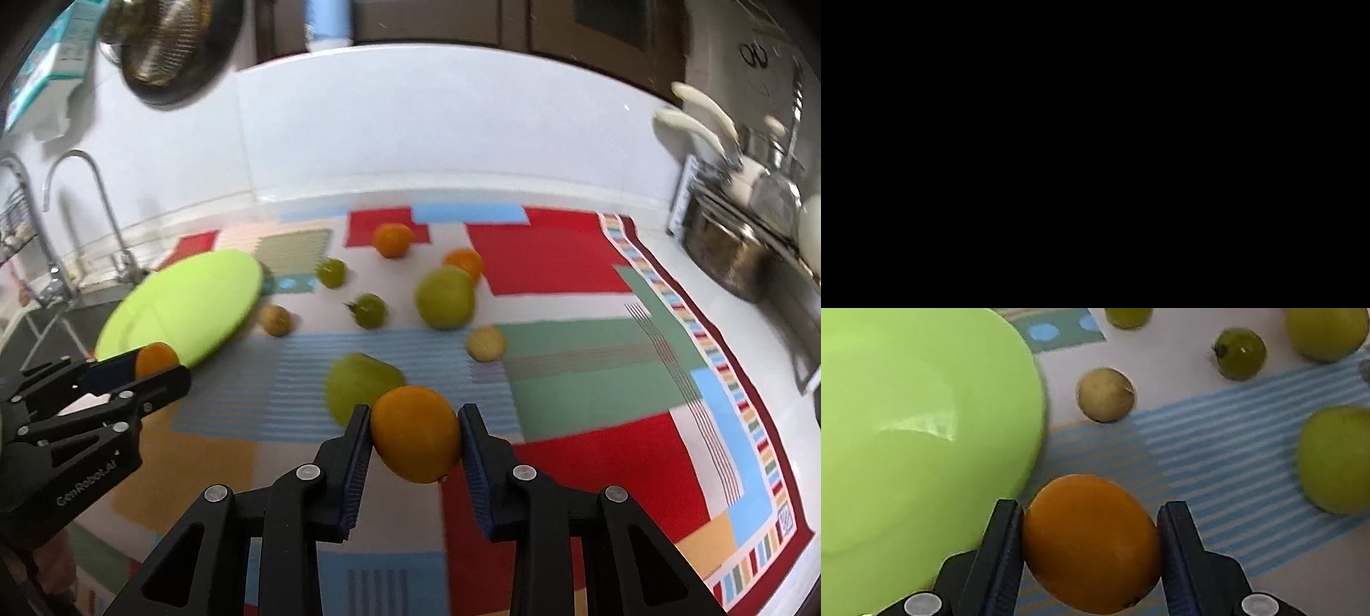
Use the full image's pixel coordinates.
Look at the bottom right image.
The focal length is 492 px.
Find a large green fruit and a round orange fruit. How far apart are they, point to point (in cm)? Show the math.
Large green fruit: at (1326, 317), depth ≈ 24.8 cm
Round orange fruit: at (1092, 542), depth ≈ 10.3 cm
Gap in the image plane ≈ 14.9 cm
Depth gap = 24.8 - 10.3 = 14.5 cm
Distance = √(gap in the image plane² + depth gap²) = √(14.9² + 14.5²) = 20.8 cm
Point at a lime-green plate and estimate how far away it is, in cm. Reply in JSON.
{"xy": [841, 455], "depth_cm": 21.7}
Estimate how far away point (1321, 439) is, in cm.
18.3
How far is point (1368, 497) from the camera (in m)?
0.176
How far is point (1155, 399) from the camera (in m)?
0.251
